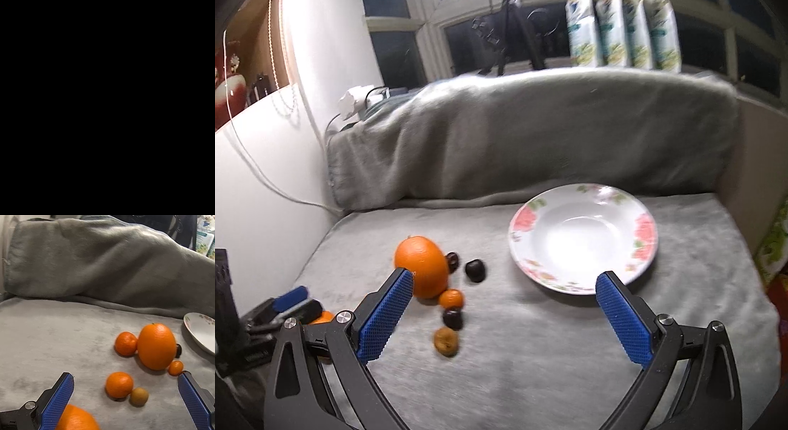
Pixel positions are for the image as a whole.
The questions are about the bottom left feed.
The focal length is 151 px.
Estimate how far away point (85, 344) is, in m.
0.25
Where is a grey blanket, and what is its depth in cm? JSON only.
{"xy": [55, 346], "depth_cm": 23.0}
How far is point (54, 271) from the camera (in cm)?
29.4
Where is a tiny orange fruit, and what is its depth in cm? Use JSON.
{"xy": [175, 367], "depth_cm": 24.1}
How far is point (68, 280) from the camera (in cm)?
30.7
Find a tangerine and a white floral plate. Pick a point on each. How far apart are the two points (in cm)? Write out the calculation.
Tangerine: pixel (126, 343), depth: about 24.5 cm
White floral plate: pixel (210, 337), depth: about 37.1 cm
Offset in the image plane: about 23.3 cm
Depth offset = 37.1 - 24.5 = 12.6 cm
Distance = sqrt(offset in the image plane^2 + depth offset^2) = sqrt(23.3^2 + 12.6^2) = 26.5 cm
